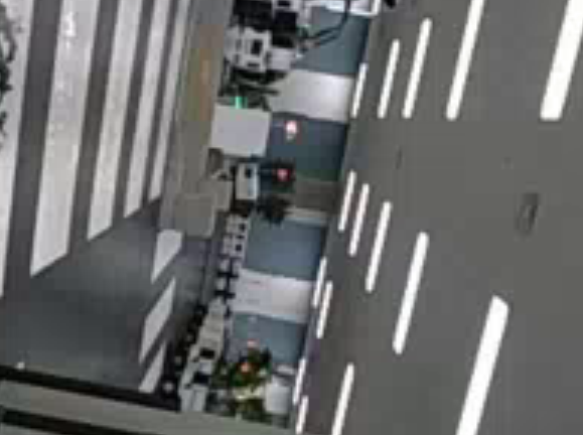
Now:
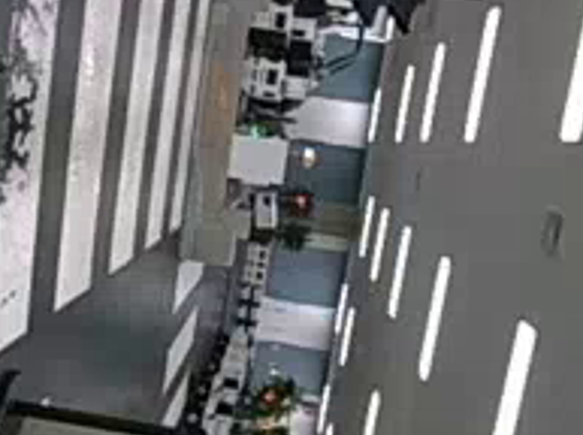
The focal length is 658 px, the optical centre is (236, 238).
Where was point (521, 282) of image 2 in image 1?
[497, 260]
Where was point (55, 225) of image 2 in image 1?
[33, 188]
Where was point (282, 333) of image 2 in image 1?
[260, 306]
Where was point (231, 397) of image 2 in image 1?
[207, 367]
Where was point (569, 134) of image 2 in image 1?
[549, 113]
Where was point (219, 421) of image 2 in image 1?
[194, 390]
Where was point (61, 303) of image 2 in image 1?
[38, 268]
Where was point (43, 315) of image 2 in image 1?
[19, 280]
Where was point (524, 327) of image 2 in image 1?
[497, 304]
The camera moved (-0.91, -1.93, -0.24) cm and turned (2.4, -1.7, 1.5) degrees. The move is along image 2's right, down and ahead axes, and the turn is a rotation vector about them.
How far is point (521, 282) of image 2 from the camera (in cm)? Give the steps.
Match in image 1: (497, 260)
Lens distortion: small
Without the rotation = (497, 260) rotated by (-2.4, 1.7, -1.5) degrees = (521, 281)
Shift in y = 281 - 282 = -1 px, too small to triangulate
Estimated depth ≈ 439.4 cm
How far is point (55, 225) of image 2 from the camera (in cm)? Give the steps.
Match in image 1: (33, 188)
Lens distortion: small
Without the rotation = (33, 188) rotated by (-2.4, 1.7, -1.5) degrees = (54, 221)
Shift in y = 221 - 225 = -4 px, too small to triangulate
Estimated depth ≈ 311.2 cm
